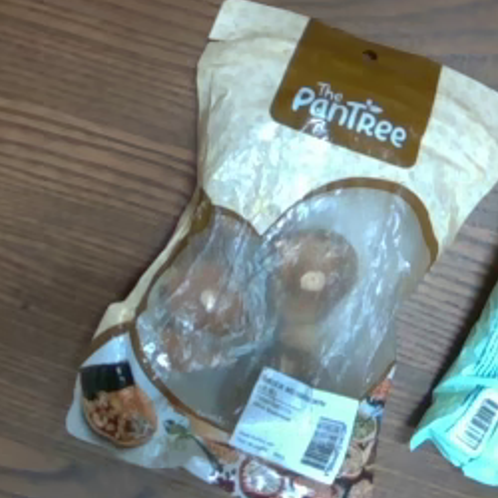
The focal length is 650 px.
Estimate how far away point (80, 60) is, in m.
0.324
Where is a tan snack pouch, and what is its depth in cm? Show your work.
Position in the image: (238, 369)
Edge pixels: (207, 481), (378, 45)
Size in the image = sqrt((378 - 207)^2 + (481 - 45)^2) = 468 px
Actual size ≈ 21.7 cm
Distance from the camera = focal length * actual size / size in the image = 650 * 21.7 / 468 = 30.1 cm
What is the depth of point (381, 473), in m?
0.311
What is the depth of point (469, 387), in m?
0.294
